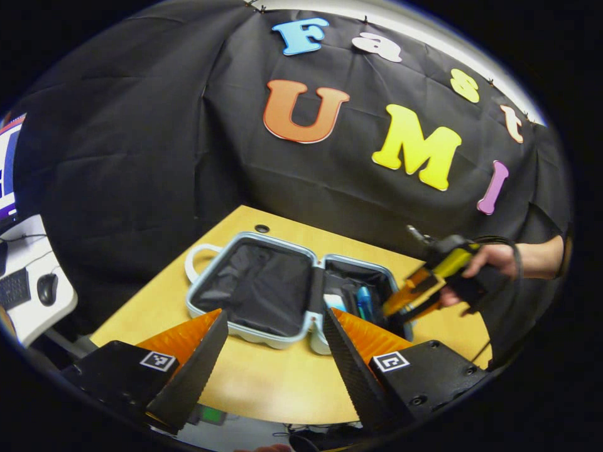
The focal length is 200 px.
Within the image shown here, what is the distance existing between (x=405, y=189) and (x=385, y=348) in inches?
29.48

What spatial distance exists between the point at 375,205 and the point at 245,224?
0.50m

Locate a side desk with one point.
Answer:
(38, 307)

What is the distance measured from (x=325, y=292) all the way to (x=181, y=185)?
712 mm

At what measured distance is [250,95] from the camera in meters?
0.60

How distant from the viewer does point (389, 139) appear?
0.62m

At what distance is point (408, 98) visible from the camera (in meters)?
0.53

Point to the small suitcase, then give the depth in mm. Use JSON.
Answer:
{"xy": [273, 242], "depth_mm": 519}

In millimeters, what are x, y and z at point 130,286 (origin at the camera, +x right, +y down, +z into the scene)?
(-827, 341, 660)

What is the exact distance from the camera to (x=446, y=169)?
2.044 feet

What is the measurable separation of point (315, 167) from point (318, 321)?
1.965 feet

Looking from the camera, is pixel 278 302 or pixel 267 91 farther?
pixel 267 91

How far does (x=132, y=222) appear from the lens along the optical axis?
586mm

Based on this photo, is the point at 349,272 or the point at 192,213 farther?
the point at 192,213

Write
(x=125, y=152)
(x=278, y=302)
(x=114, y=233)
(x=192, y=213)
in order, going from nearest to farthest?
(x=278, y=302), (x=125, y=152), (x=114, y=233), (x=192, y=213)

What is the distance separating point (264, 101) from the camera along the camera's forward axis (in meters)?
0.62

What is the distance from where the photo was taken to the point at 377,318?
40.6 cm

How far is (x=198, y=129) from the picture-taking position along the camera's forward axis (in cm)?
64.2

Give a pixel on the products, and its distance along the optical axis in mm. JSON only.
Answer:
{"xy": [362, 301], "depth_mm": 449}

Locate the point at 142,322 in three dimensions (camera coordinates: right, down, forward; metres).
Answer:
(-0.271, 0.193, 0.222)
